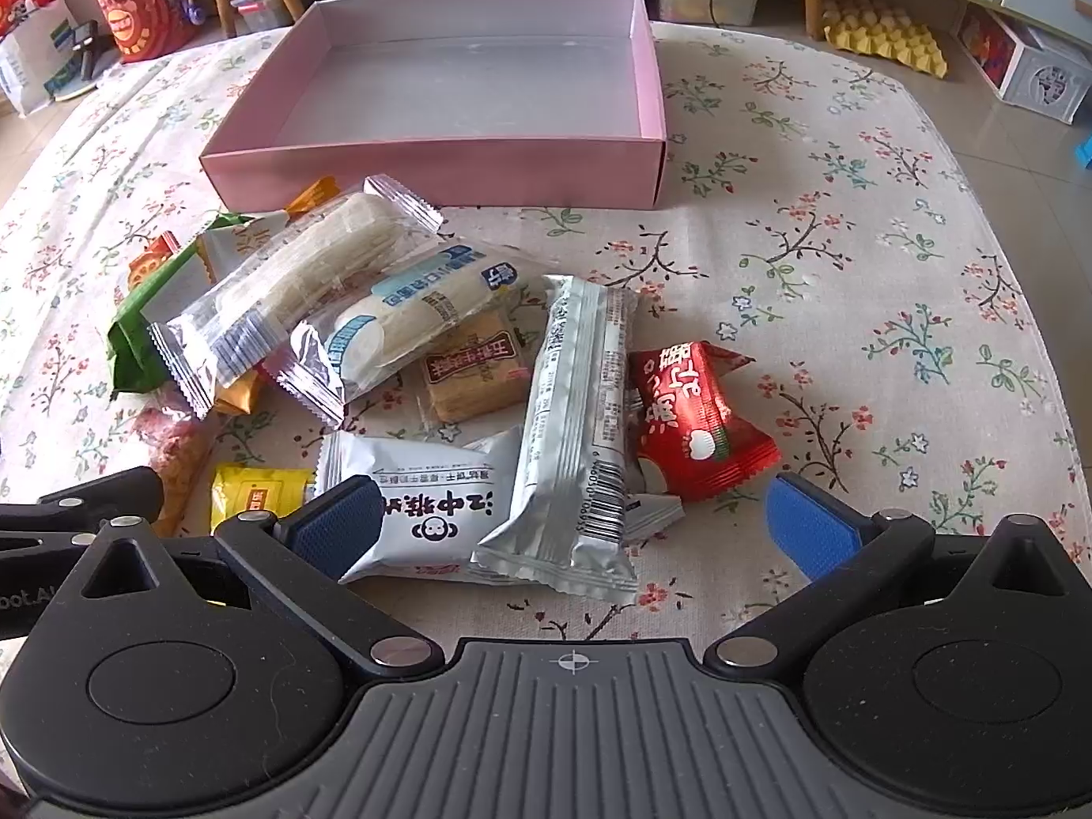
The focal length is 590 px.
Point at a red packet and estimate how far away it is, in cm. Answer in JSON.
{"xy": [704, 449], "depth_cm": 20.1}
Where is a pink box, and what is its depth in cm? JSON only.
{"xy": [511, 92], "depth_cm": 36.7}
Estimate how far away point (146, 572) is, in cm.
6.3
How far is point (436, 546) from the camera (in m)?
0.186
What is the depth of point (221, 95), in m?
0.390
